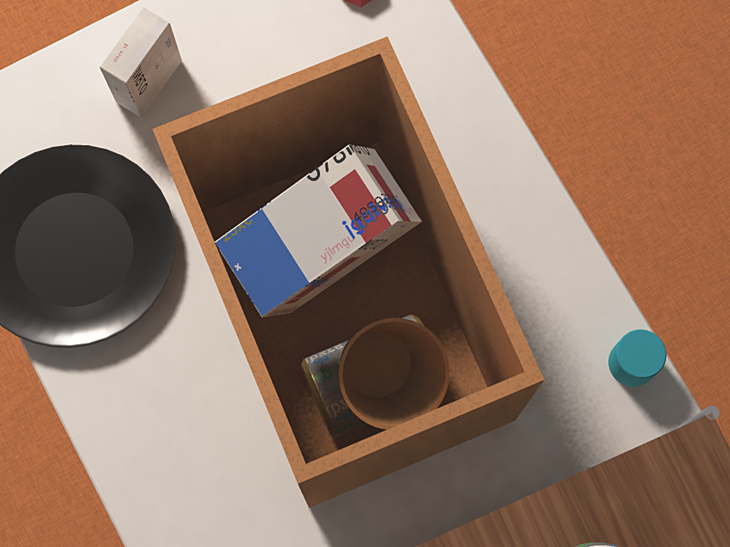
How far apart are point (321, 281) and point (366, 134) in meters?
0.253

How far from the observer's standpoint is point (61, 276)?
1.343m

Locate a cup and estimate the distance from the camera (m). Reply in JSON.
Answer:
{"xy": [393, 372], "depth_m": 1.244}

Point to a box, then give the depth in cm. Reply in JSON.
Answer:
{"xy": [317, 231], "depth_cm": 110.3}

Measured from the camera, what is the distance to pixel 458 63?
1.397 m

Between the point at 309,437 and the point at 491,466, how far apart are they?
0.164m

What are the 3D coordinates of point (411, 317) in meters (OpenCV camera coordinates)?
(0.041, 0.038, 1.277)

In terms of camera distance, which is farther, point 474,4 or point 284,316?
point 474,4

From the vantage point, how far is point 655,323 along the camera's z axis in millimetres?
2218

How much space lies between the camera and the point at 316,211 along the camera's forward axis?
110.3 cm

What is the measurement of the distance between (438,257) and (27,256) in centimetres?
37.8

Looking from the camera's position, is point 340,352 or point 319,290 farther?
point 340,352

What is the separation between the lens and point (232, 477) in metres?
1.304

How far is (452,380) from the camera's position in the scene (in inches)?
52.02

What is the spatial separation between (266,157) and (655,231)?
1102mm

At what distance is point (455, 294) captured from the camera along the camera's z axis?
1.282 meters

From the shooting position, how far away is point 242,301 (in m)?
1.339

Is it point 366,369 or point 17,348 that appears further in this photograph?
point 17,348

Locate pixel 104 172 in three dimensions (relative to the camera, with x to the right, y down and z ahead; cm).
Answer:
(-24.1, -9.4, 135.7)
